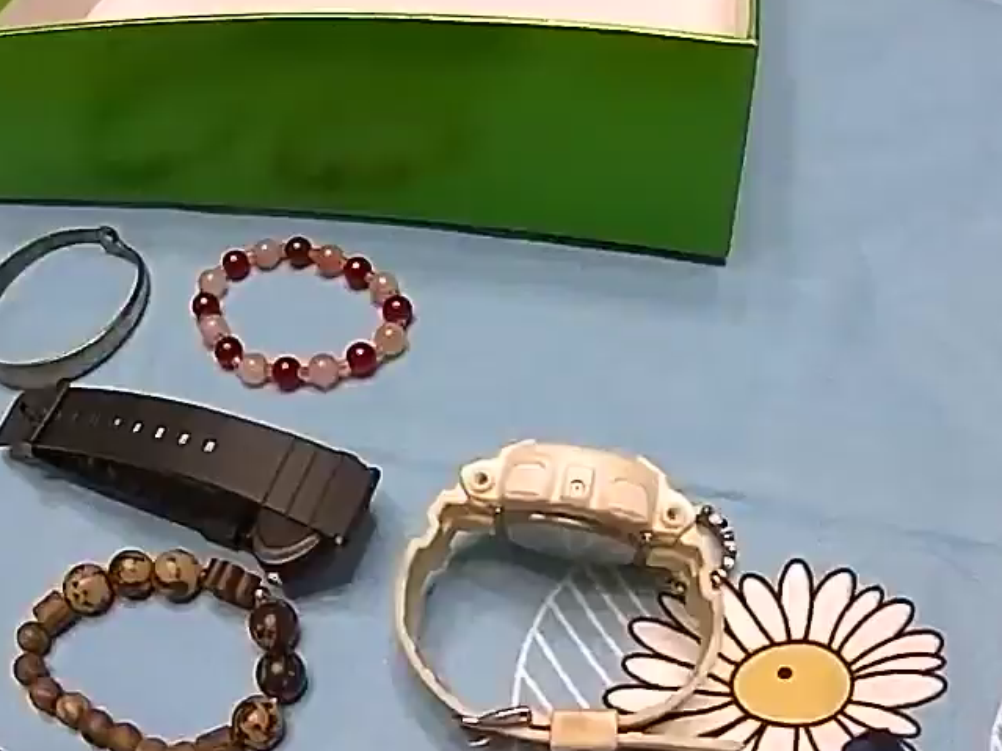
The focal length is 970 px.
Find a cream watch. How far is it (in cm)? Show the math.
Position in the image: (554, 499)
Opposite edges: (545, 743), (579, 447)
Apparent size = sqrt((579 - 545)**2 + (743 - 447)**2) = 298 px
Real size ~ 5.8 cm
Distance = focal length * real size / apparent size = 970 * 5.8 / 298 = 18.9 cm
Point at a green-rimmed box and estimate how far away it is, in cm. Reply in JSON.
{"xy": [449, 88], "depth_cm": 23.0}
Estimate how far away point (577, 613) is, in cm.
21.3
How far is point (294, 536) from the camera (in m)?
0.215
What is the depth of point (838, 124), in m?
0.287
